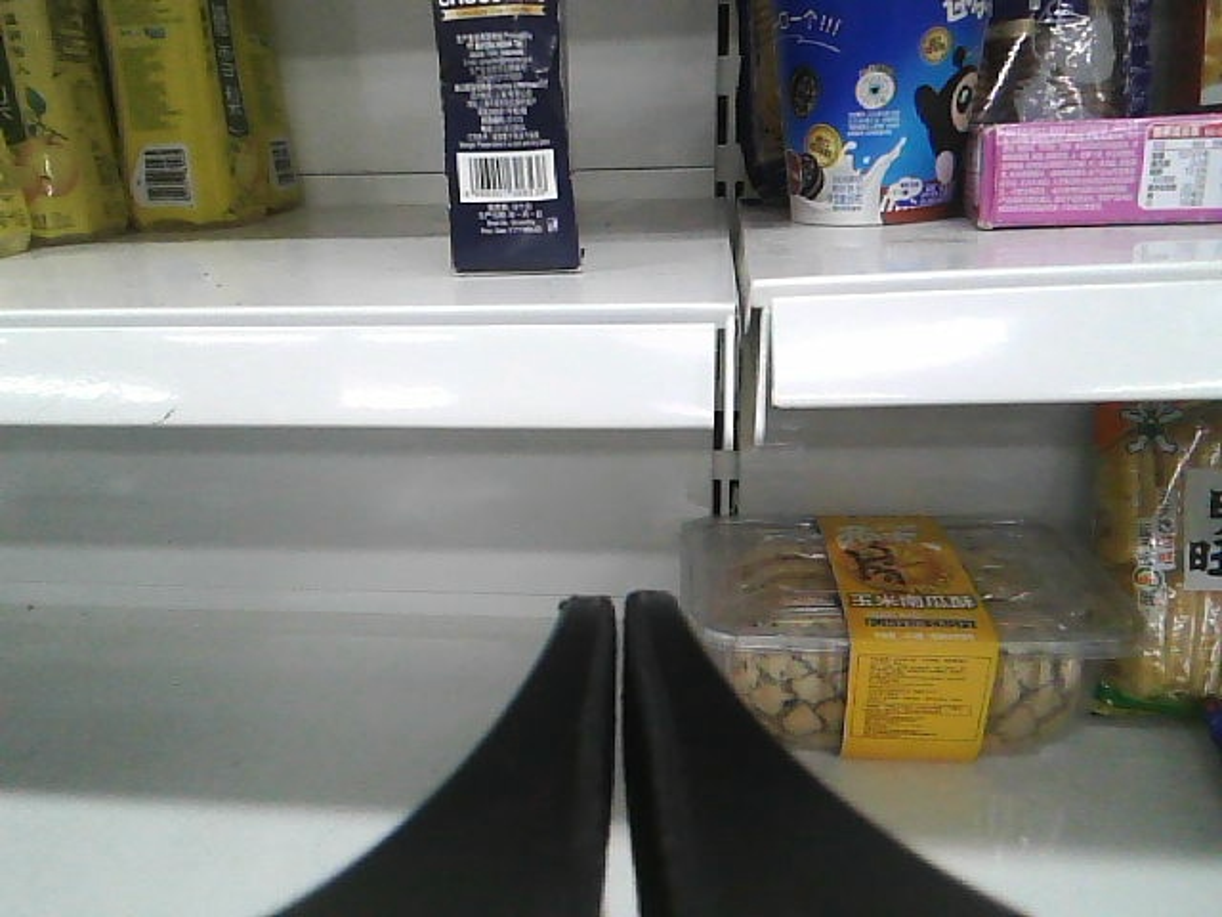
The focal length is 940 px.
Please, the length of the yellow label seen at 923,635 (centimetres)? About 15 centimeters.
